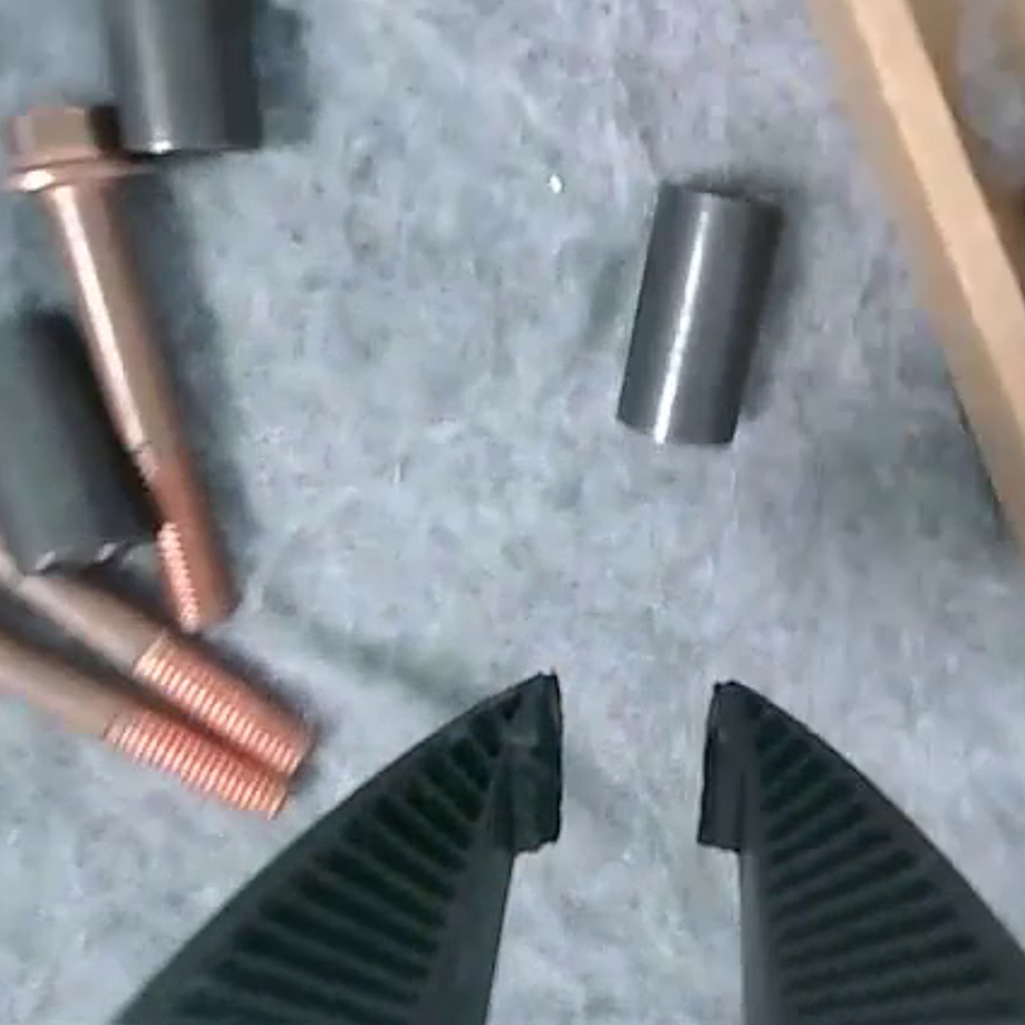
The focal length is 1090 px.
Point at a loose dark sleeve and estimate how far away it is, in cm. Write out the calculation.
Pixel: (698, 314)
Opposite edges: (677, 441), (724, 187)
Size in the image = sqrt((724 - 677)**2 + (441 - 187)**2) = 258 px
True size ~ 3.6 cm
Distance = focal length * true size / size in the image = 1090 * 3.6 / 258 = 15.2 cm
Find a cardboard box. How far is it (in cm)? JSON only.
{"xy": [975, 324], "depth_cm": 13.0}
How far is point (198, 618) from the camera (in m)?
0.174
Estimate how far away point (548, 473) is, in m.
0.174
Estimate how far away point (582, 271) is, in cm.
16.5
